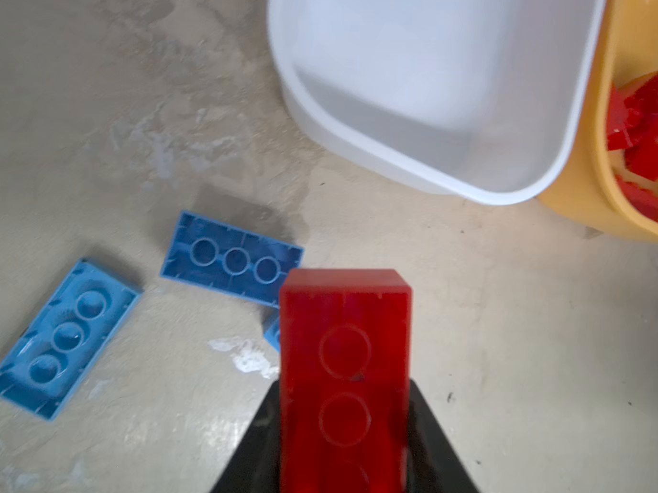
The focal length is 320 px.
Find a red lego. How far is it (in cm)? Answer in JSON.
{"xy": [345, 310], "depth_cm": 7.6}
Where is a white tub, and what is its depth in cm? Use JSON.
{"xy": [434, 35], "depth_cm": 22.3}
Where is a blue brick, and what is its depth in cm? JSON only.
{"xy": [49, 361], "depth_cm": 15.1}
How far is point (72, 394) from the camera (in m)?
0.161
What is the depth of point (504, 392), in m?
0.226
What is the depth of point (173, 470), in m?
0.170
